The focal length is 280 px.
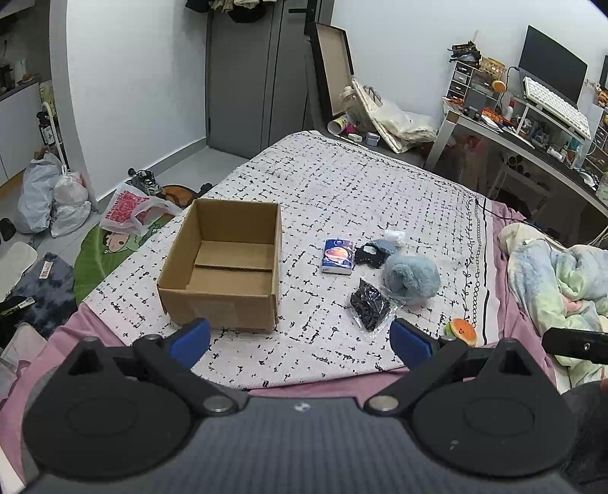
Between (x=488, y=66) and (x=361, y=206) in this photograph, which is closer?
(x=361, y=206)

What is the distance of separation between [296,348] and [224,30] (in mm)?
1760

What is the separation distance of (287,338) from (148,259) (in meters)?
0.292

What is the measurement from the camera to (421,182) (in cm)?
78.4

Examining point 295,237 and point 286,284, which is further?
point 295,237

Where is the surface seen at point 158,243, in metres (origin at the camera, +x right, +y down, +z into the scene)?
(-0.278, -0.021, 0.500)

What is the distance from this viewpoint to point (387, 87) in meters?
1.154

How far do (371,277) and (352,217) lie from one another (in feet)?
0.573

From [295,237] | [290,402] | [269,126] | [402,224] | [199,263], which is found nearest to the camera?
[290,402]

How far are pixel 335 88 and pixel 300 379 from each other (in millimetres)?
1103

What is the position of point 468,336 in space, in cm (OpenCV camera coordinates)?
(27.0, 13.5, 38.7)

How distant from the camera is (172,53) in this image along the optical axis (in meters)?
1.164

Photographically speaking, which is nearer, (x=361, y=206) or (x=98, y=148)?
(x=361, y=206)

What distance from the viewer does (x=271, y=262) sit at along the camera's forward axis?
50.5 centimetres

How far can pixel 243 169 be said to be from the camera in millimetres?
727

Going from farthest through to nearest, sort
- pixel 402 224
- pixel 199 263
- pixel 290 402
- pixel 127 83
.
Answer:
pixel 127 83, pixel 402 224, pixel 199 263, pixel 290 402

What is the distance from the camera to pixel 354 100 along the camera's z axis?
105.0cm

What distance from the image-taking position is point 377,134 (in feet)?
3.408

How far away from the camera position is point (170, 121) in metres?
1.440

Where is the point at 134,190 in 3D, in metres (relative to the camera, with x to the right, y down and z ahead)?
(-0.813, -0.307, 1.182)

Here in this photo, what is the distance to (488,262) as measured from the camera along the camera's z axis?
1.897 ft

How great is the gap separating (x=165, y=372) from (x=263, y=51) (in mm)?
1676

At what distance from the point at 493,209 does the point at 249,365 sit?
0.837 m
